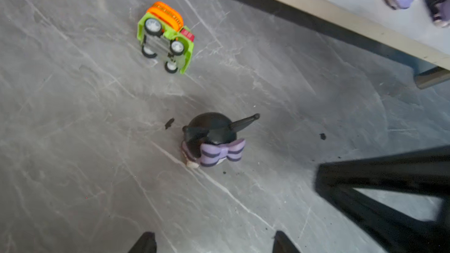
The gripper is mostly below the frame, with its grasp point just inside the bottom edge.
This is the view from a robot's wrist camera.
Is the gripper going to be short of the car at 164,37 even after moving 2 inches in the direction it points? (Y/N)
Y.

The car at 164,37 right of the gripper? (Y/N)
N.

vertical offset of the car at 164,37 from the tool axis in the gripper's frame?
2.9 inches up.

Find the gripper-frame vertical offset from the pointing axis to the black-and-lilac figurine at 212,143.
0.8 inches up.

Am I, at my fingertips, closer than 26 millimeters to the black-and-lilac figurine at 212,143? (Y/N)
N.

